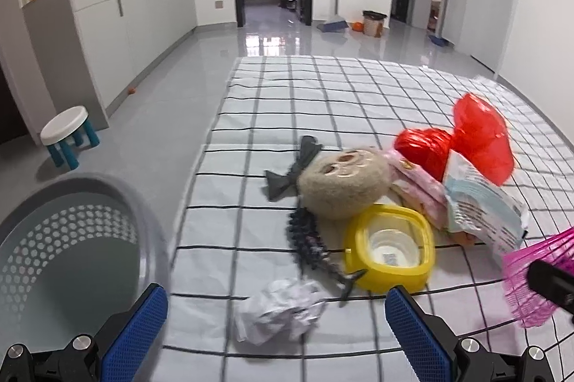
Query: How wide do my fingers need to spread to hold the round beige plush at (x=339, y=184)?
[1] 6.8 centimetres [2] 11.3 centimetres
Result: 1
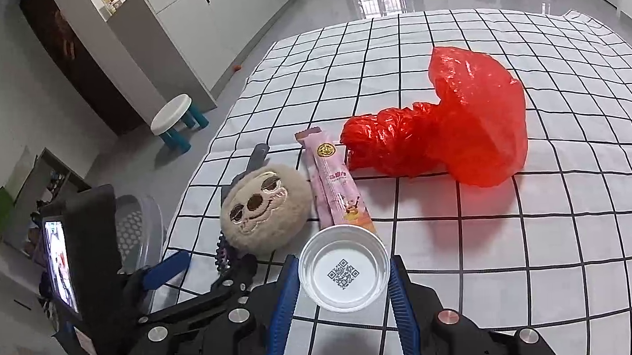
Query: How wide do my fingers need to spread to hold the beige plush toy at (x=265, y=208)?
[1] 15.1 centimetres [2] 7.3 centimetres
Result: 2
